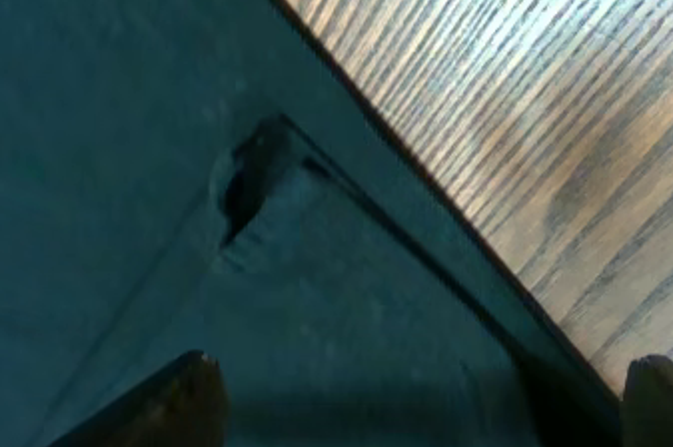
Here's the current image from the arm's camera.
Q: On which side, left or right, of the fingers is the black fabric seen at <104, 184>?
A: Left
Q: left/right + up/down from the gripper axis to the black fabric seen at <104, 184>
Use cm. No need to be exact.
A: Left: 11 cm / down: 3 cm
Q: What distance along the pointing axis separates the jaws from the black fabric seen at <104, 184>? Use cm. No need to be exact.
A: About 12 cm
